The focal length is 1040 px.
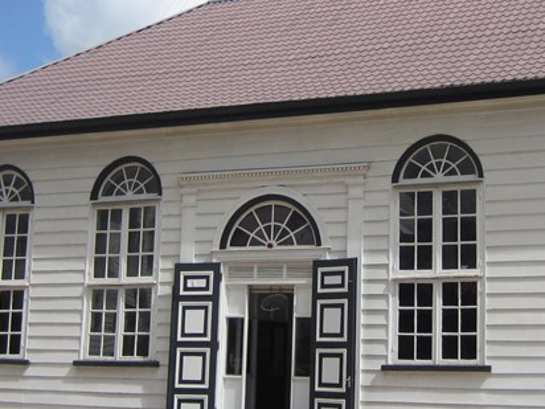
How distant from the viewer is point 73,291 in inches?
687

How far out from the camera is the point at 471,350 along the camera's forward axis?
14.4 m

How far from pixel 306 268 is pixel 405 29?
4602mm

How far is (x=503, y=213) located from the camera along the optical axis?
14.3 meters

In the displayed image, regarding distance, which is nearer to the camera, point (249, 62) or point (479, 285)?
point (479, 285)

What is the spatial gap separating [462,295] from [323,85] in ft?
13.3

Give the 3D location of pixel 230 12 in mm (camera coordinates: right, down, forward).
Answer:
(-828, -3878, 21093)

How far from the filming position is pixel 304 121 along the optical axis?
633 inches

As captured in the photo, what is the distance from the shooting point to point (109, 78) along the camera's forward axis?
19434 millimetres

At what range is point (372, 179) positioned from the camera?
1540 cm

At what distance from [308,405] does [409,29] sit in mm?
6493

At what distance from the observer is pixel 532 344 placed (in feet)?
45.6

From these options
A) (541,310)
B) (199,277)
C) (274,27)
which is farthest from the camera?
(274,27)

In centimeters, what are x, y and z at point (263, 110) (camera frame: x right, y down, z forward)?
(-12, -145, 1608)

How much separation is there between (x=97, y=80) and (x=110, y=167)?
2616mm

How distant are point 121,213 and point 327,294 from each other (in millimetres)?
4066

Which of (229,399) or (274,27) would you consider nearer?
(229,399)

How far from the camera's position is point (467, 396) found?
1424 centimetres

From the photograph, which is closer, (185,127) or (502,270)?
(502,270)

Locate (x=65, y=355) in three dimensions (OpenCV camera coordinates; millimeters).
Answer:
(-3321, 2437, 17404)

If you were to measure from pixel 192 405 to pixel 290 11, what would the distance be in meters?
8.06

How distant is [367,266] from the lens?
15.2m

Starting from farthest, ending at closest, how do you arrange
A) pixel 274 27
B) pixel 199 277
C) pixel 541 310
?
pixel 274 27 → pixel 199 277 → pixel 541 310
